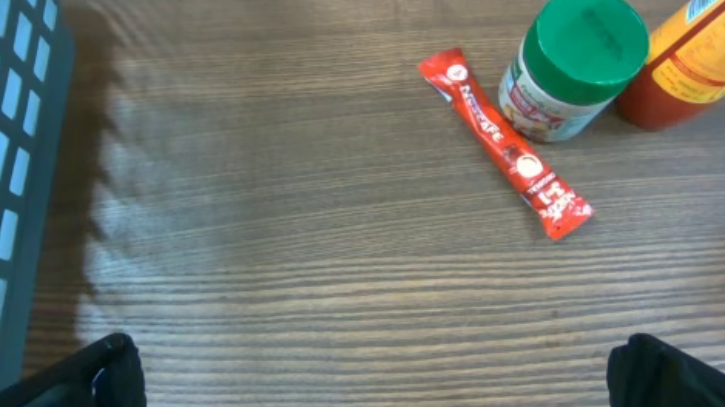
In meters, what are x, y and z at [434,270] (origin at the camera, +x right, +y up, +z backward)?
(0.046, -0.043, -0.322)

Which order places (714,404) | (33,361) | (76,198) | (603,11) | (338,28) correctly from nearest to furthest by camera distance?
(714,404)
(603,11)
(33,361)
(76,198)
(338,28)

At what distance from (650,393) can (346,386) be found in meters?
0.24

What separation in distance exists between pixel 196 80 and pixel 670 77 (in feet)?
1.04

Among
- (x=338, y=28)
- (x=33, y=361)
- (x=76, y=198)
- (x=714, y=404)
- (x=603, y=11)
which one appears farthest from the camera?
(x=338, y=28)

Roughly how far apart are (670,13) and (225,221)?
37.1cm

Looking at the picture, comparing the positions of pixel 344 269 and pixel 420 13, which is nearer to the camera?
pixel 344 269

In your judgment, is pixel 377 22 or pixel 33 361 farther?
pixel 377 22

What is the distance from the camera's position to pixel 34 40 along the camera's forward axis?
11.84 inches

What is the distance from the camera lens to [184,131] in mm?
351

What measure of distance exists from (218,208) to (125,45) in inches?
5.84

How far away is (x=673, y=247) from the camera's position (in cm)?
32.4

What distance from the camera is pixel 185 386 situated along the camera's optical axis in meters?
0.30

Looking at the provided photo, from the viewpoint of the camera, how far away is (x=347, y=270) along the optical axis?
1.059 feet

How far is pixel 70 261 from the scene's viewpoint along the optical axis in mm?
327

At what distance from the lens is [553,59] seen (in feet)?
0.89

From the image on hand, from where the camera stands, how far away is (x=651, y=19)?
373 millimetres

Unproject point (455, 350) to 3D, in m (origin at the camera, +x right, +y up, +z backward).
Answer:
(0.057, -0.090, -0.309)

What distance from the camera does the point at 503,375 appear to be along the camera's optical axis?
305 mm

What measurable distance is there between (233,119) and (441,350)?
0.21 metres

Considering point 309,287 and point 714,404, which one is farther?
point 309,287

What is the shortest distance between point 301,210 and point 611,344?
21.4 cm

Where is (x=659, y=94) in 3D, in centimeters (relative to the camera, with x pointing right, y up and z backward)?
(19.4, 7.1, -31.5)
